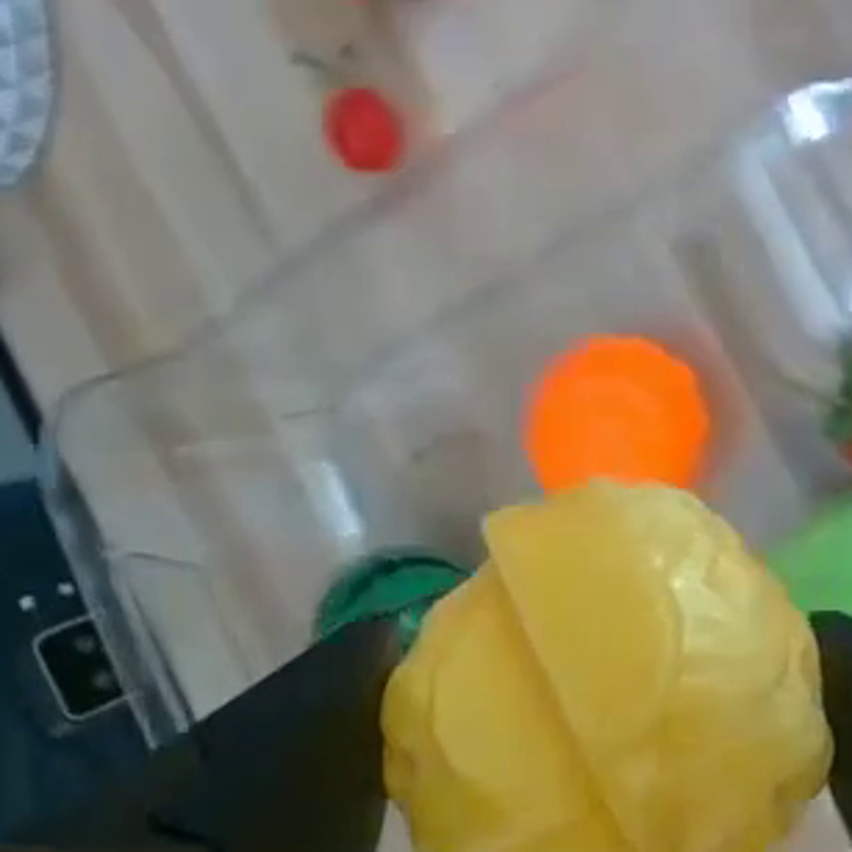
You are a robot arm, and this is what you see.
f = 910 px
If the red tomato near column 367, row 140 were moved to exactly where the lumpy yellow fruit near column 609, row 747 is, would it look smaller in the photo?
No.
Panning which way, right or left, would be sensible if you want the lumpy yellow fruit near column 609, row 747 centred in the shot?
Right.
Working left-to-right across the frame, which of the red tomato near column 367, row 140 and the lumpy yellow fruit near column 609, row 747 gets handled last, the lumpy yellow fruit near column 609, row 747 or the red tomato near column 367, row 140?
The lumpy yellow fruit.
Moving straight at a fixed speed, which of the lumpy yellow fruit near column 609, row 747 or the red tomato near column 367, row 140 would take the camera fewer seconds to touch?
The lumpy yellow fruit.
